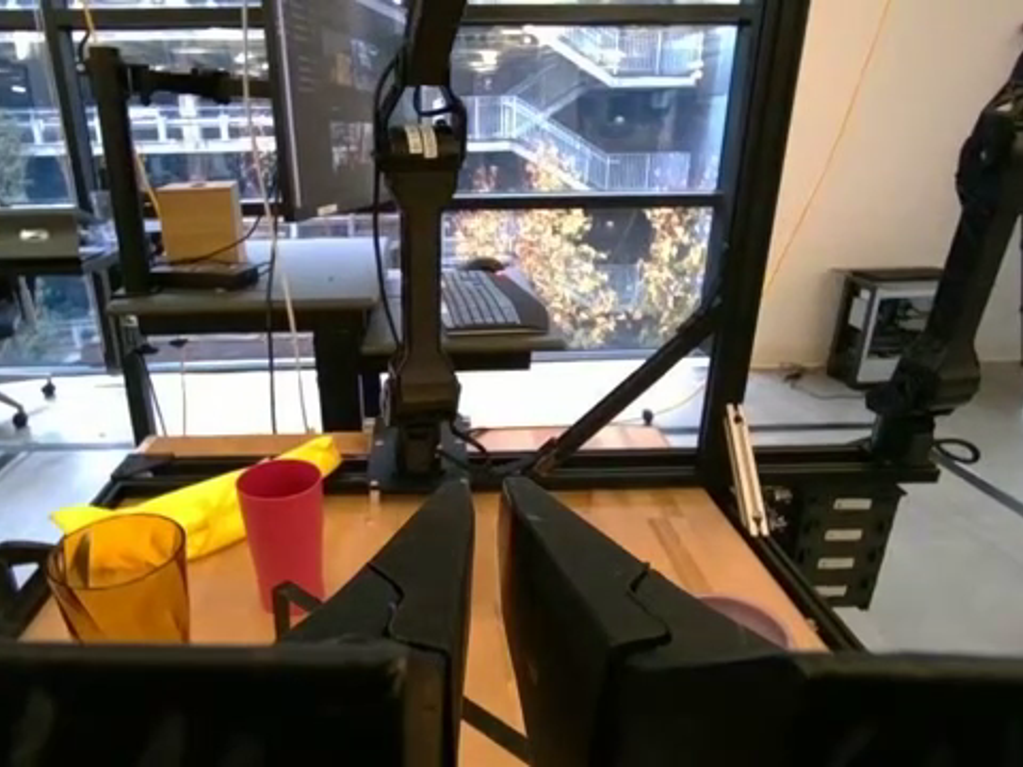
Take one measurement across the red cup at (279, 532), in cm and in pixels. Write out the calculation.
Physical size ≈ 6.9 cm
Edges: (245, 539), (323, 525)
Apparent size = sqrt((323 - 245)^2 + (539 - 525)^2) = 79 px
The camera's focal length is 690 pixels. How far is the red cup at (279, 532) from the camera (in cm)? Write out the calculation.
Depth = focal length * physical size / apparent size = 690 * 6.9 / 79 = 60.3 cm
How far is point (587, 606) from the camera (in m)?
0.07
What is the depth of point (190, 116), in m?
3.04
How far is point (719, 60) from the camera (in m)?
3.21
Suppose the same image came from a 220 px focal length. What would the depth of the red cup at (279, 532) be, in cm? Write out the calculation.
Depth = focal length * physical size / apparent size = 220 * 6.9 / 79 = 19.2 cm
